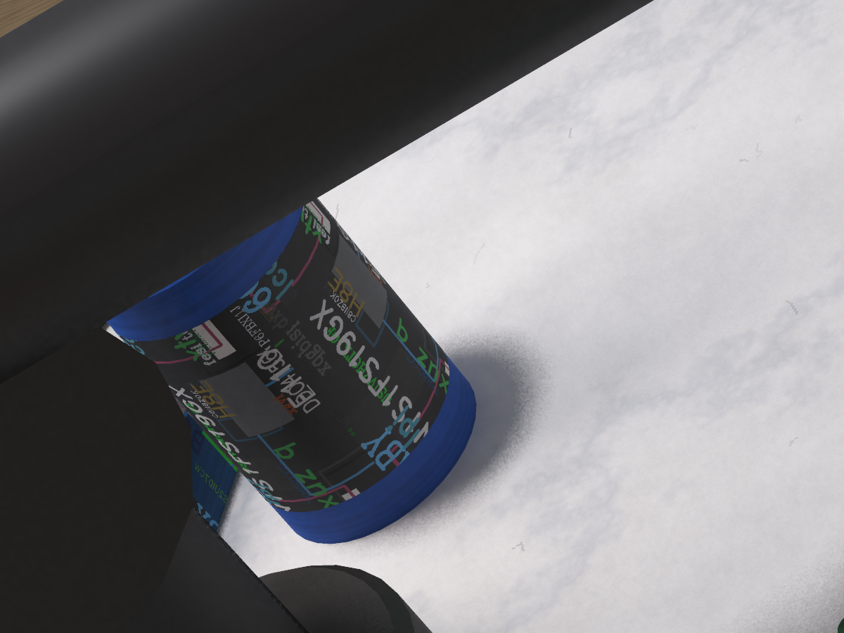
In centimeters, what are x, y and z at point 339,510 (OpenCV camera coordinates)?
(-2.4, 5.6, 102.9)

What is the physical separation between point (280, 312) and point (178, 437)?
0.133 m

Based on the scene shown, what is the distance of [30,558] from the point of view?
2.789ft

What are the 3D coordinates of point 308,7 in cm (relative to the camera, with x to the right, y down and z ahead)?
(-2.5, -6.8, 78.1)

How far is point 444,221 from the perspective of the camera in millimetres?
1128

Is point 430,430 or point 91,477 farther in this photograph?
point 430,430

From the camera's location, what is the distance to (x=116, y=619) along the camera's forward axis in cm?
86.7

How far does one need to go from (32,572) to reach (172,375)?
0.162 meters

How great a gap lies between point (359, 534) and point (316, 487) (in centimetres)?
2.2

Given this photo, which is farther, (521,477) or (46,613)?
(521,477)

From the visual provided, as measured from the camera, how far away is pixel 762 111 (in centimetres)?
107.0

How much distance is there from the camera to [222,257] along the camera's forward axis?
0.976 metres

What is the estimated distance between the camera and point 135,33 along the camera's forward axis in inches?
30.95

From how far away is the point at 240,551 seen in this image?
1.067m

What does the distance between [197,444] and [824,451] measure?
223 mm

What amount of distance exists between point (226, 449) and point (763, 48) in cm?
21.2

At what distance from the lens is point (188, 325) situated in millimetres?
986

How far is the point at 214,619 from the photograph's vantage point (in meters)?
0.903

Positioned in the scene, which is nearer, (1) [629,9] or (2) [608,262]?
(1) [629,9]

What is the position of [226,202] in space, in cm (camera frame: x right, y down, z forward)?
(-4.4, -2.5, 79.4)

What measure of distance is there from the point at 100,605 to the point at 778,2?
1.151 feet
